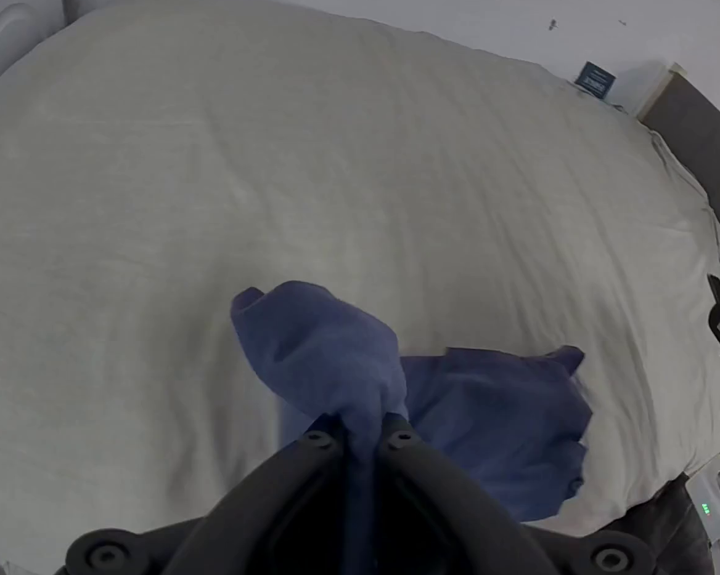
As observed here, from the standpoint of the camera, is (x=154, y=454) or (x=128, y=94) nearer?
(x=154, y=454)

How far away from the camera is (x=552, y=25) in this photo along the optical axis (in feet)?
2.73

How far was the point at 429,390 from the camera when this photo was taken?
259 millimetres

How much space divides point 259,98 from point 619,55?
1359 mm

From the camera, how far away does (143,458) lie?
20.7cm

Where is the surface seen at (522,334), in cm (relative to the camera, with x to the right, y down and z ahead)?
(17.6, 5.3, 35.3)

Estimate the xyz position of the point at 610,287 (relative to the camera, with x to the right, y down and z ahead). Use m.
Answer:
(0.373, 0.006, 0.436)

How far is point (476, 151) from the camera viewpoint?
1.658 ft

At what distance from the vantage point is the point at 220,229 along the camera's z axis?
32.1 centimetres

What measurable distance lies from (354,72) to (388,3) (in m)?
0.53

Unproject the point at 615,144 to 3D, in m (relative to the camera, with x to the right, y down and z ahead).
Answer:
(0.706, -0.381, 0.740)

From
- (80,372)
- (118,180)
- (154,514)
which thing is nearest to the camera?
(154,514)

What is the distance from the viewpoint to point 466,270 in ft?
1.23

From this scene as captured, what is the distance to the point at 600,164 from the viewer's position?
2.086 ft

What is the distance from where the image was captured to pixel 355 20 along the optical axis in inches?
29.96

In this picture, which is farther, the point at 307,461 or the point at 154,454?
the point at 154,454

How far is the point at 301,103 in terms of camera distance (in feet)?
1.50

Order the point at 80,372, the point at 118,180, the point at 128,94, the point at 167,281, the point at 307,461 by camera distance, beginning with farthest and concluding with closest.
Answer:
the point at 128,94 → the point at 118,180 → the point at 167,281 → the point at 80,372 → the point at 307,461

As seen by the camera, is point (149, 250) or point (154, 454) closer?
point (154, 454)

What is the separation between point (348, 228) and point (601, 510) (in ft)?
1.40

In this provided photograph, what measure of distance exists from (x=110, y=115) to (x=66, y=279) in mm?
261

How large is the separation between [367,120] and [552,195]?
32.1 cm

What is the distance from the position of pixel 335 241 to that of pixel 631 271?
497 mm
